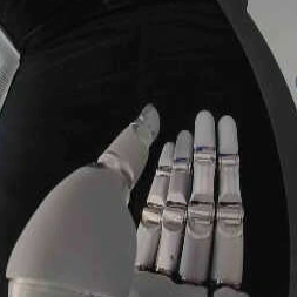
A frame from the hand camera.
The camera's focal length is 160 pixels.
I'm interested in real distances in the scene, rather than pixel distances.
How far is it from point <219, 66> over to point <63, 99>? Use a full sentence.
The Euclidean distance from point <219, 66> to point <63, 99> measures 0.968 m.
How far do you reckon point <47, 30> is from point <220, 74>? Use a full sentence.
Taking depth into account, point <47, 30> and point <220, 74> are 1.584 m apart.
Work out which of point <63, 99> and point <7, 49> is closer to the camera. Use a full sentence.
Of point <63, 99> and point <7, 49>, the camera is closer to point <63, 99>.
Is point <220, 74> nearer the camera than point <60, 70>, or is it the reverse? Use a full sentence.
Out of point <220, 74> and point <60, 70>, closest to the camera is point <220, 74>.
